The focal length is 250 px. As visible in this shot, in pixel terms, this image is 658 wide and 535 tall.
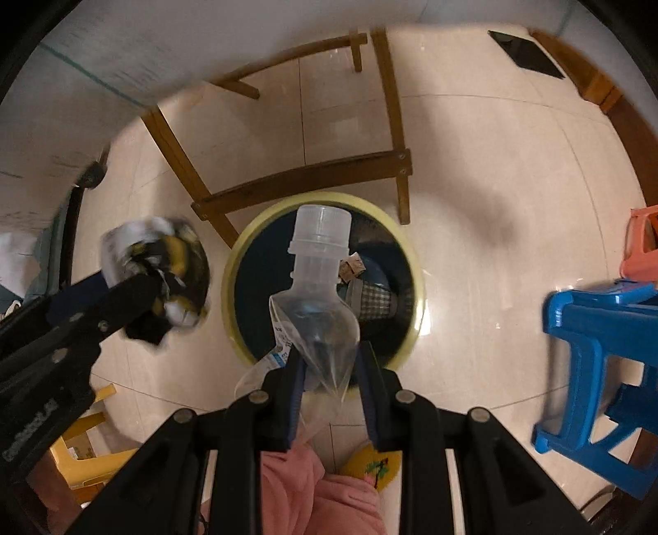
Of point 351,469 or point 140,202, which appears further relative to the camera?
point 140,202

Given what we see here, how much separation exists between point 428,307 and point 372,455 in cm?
32.4

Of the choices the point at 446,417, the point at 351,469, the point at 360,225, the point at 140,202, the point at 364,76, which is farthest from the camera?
the point at 140,202

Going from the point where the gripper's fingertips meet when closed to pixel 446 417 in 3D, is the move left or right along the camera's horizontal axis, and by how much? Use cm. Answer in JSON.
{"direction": "right", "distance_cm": 3.9}

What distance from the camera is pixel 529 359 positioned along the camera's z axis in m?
0.403

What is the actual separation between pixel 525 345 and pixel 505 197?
12.73 inches

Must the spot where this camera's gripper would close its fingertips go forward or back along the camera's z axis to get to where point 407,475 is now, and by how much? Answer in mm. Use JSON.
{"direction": "back", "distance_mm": 81}

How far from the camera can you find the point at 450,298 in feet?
1.496

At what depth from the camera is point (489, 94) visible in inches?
17.27

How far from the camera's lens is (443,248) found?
0.464 meters

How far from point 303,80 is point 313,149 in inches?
11.23

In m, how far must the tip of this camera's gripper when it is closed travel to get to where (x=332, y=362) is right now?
0.021

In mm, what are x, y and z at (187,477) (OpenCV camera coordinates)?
(-39, 54, 45)

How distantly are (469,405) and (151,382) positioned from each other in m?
0.913

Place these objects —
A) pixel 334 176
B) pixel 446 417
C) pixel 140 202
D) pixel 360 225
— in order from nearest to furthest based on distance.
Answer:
pixel 446 417
pixel 360 225
pixel 334 176
pixel 140 202

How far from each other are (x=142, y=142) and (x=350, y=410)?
1.295m

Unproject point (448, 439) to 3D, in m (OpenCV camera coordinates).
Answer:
(0.039, 0.051, 0.065)

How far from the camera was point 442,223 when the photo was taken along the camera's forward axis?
1.529ft

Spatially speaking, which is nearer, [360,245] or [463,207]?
[360,245]

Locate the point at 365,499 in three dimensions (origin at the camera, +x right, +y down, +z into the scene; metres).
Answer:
(0.066, 0.407, 0.342)

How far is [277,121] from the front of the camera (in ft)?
1.885

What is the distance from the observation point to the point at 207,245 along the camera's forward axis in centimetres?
60.1

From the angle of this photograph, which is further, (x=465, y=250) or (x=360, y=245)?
(x=465, y=250)

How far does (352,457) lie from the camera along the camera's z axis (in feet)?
1.489

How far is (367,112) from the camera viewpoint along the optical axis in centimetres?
52.0

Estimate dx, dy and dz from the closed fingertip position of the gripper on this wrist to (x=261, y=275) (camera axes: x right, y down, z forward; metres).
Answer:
(-0.100, -0.049, 0.227)

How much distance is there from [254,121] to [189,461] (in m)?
0.770
